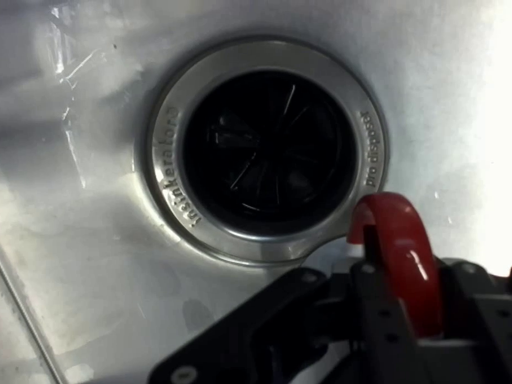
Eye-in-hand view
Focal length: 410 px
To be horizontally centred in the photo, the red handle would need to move left.
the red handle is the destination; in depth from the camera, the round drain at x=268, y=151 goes closer
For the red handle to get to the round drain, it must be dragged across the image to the left.
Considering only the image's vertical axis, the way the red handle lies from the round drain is down.
